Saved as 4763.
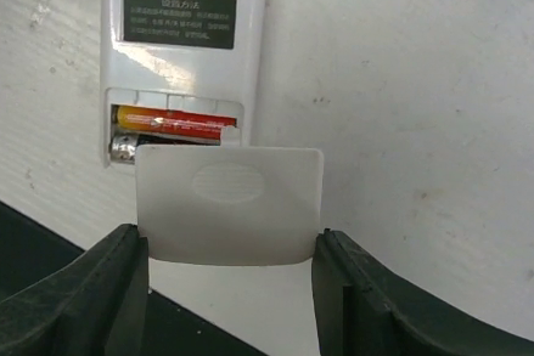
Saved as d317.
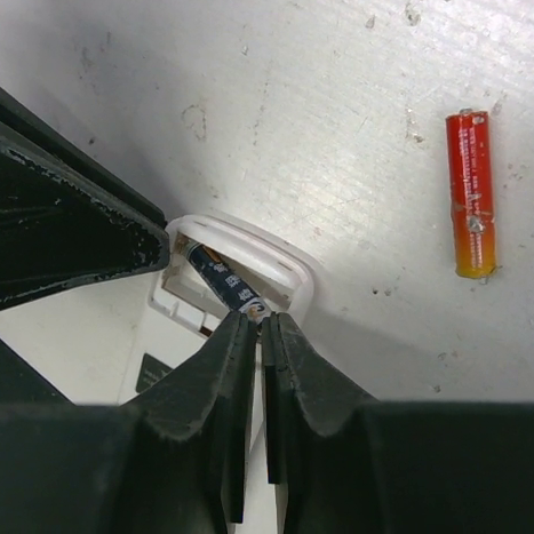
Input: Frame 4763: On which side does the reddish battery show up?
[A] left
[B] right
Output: [A] left
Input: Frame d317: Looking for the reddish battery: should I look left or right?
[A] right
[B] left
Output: [A] right
